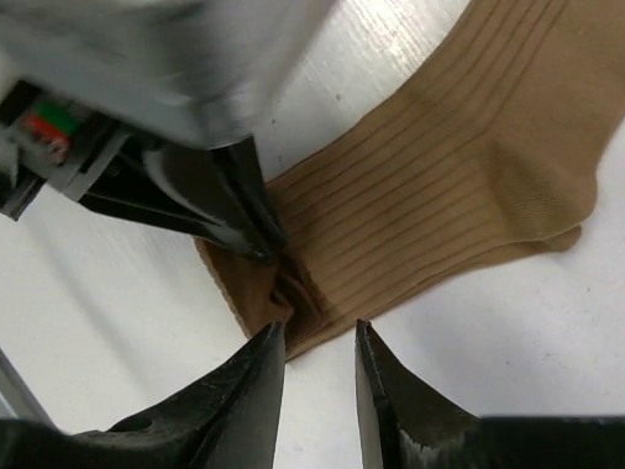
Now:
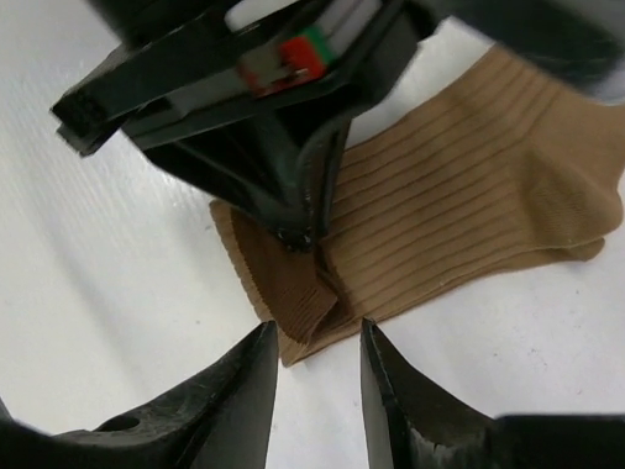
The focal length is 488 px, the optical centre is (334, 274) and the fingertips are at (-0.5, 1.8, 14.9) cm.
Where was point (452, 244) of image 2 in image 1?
[422, 243]
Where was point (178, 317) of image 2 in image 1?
[167, 331]
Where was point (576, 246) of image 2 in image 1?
[549, 237]
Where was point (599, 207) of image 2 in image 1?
[567, 196]
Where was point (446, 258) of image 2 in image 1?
[416, 258]
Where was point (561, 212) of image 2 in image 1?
[527, 204]
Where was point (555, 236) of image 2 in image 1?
[525, 229]
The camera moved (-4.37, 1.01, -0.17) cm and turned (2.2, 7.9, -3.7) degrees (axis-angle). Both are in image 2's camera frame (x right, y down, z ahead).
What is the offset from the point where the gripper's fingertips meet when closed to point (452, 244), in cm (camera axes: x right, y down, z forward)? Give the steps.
Match in image 1: (422, 243)
Lens distortion: small
Without the rotation = (422, 243) rotated by (-2.2, -7.9, 3.7) degrees = (355, 266)
Disparity in x = 355 − 452 = -97 px
Pixels from centre = 355 − 334 = 21 px
Depth = (focal length × move right − pixels from centre × move ahead) / disparity = (488 × (-4.37) − 21 × (-0.17)) / (-97) = (-2132.56 − (-3.57)) / (-97) = -2128.99 / (-97) = 21.9 cm
Right of the camera = (x − centre x) × depth / focal length = (452 − 334) × 21.9 / 488 = 5.3 cm
Down from the camera = (y − centre y) × depth / focal length = (244 − 274) × 21.9 / 488 = -1.3 cm
Offset = (right, down, depth) − fingertips = (5.3, -1.3, 21.9) − (-0.5, 1.8, 14.9) = (5.8, -3.1, 7.0) cm
Would the fingertips close on that exact spot? no
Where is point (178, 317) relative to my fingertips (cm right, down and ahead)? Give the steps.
Match in image 1: (167, 331)
Lens distortion: small
Without the rotation = (167, 331) rotated by (-2.2, -7.9, 3.7) degrees = (82, 340)
Disparity in x = 82 − 178 = -96 px
Pixels from centre = 82 − 334 = -252 px
Depth = (focal length × move right − pixels from centre × move ahead) / disparity = (488 × (-4.37) − (-252) × (-0.17)) / (-96) = (-2132.56 − 42.84) / (-96) = -2175.4 / (-96) = 22.7 cm
Right of the camera = (x − centre x) × depth / focal length = (178 − 334) × 22.7 / 488 = -7.3 cm
Down from the camera = (y − centre y) × depth / focal length = (317 − 274) × 22.7 / 488 = 2.0 cm
Offset = (right, down, depth) − fingertips = (-7.3, 2.0, 22.7) − (-0.5, 1.8, 14.9) = (-6.8, 0.2, 7.8) cm
Would the fingertips close on that exact spot? no
